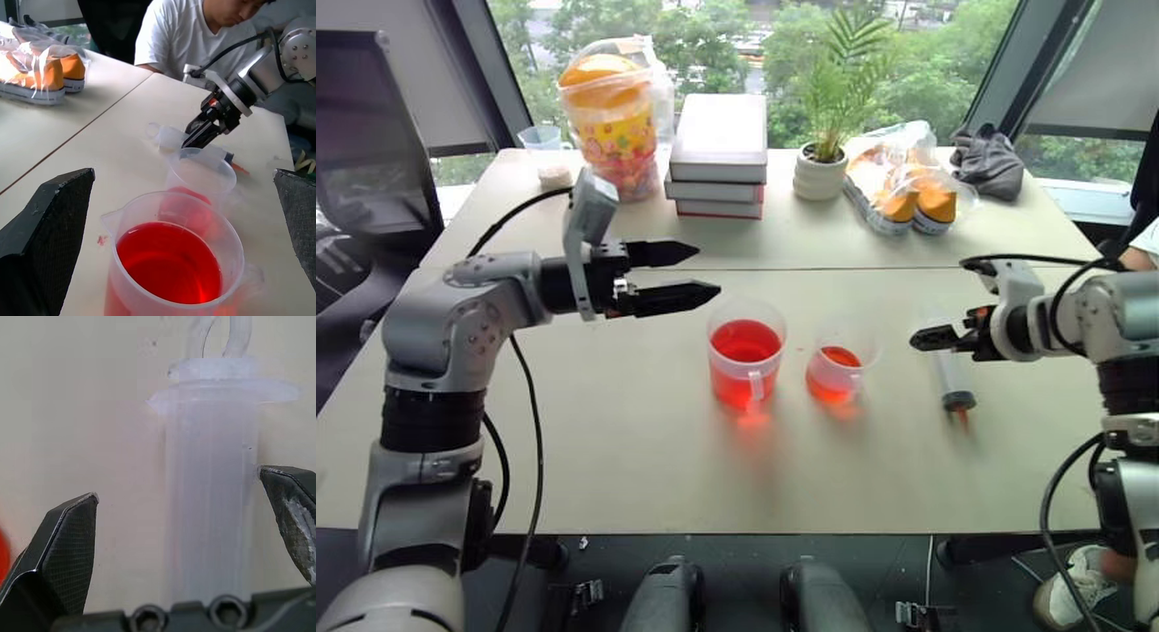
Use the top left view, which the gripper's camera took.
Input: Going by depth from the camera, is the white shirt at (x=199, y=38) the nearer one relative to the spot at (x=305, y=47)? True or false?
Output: False.
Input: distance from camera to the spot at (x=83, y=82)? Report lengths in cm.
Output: 52.4 cm.
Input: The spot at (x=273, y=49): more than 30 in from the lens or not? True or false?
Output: False.
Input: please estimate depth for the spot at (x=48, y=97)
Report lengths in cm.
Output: 44.3 cm.
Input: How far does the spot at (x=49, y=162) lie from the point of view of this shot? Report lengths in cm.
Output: 35.5 cm.
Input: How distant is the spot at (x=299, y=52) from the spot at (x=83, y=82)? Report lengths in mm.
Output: 387 mm.
